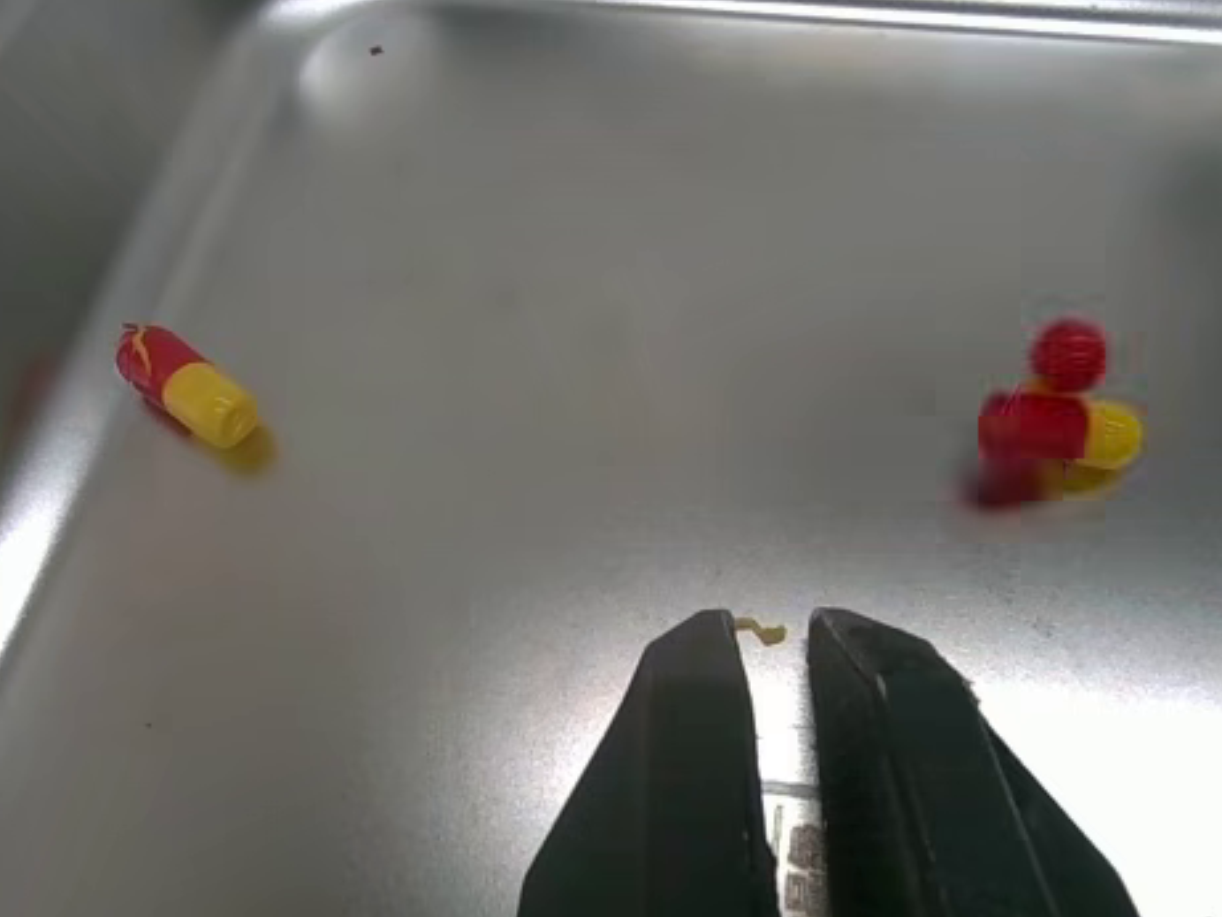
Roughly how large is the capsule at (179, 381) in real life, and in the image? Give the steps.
Real size ≈ 1.7 cm
Edges: (123, 336), (247, 436)
Apparent size = √((247 − 123)² + (436 − 336)²) = 159 px
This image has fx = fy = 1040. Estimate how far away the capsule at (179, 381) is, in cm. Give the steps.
Distance = focal length × real size / apparent size = 1040 × 1.7 / 159 = 11.1 cm
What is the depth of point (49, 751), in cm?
9.9
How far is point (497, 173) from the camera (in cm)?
13.8
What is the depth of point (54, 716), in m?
0.101
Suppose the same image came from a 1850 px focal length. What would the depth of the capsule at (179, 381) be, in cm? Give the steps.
Distance = focal length × real size / apparent size = 1850 × 1.7 / 159 = 19.8 cm
